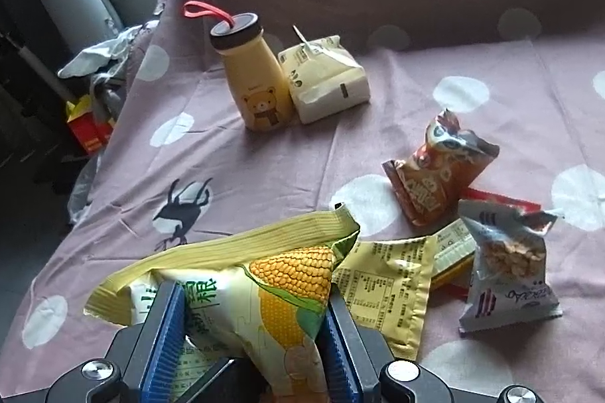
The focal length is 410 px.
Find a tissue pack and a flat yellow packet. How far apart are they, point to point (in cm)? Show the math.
Tissue pack: at (328, 81), depth ≈ 44.3 cm
Flat yellow packet: at (391, 293), depth ≈ 25.4 cm
Difference across the image ≈ 19.0 cm
Depth difference = 44.3 - 25.4 = 18.9 cm
Distance = √(difference across the image² + depth difference²) = √(19.0² + 18.9²) = 26.8 cm
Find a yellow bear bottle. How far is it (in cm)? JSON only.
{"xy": [255, 81], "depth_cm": 45.7}
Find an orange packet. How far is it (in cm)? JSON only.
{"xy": [437, 167], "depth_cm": 29.8}
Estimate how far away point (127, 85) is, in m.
0.710
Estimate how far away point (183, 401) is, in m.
0.088
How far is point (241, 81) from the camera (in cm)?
45.9
